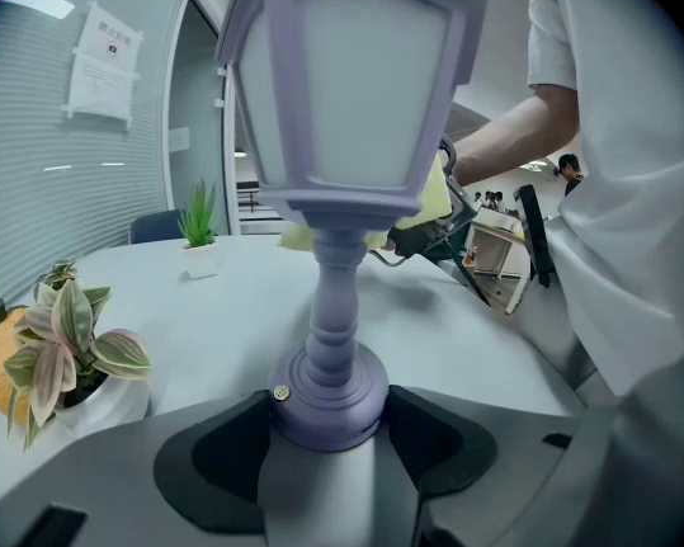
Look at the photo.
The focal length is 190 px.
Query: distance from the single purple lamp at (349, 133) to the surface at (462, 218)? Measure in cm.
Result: Around 17.1 centimetres
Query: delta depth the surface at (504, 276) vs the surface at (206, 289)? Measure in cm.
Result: Around 241.8 centimetres
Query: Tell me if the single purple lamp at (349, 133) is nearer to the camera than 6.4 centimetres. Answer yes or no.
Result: Yes
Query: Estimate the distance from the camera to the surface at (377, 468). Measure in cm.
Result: Around 6.6 centimetres
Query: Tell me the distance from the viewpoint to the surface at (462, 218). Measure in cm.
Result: Around 16.3 centimetres
